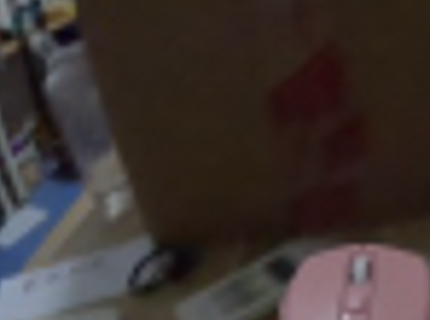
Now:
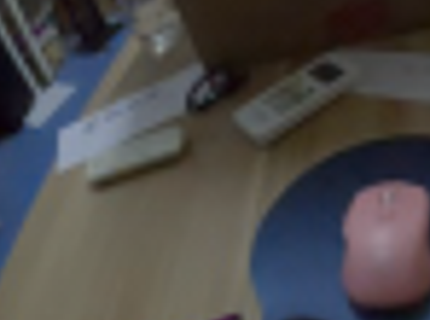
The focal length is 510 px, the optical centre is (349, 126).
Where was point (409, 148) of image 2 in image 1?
out of view
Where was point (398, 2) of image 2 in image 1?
[370, 190]
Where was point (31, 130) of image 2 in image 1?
out of view
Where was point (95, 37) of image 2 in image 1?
[73, 167]
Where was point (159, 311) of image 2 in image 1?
out of view
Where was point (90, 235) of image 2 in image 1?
out of view
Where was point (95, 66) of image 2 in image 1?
[69, 196]
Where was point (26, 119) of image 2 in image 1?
out of view
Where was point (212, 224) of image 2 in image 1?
out of view
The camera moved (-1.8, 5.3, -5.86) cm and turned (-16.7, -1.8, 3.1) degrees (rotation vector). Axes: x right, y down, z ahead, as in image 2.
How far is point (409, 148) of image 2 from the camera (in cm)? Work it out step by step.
In image 1: out of view, so can't triangulate
Estimated depth ≈ 44.3 cm
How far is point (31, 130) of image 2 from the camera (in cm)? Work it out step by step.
In image 1: out of view, so can't triangulate
Estimated depth ≈ 195.0 cm
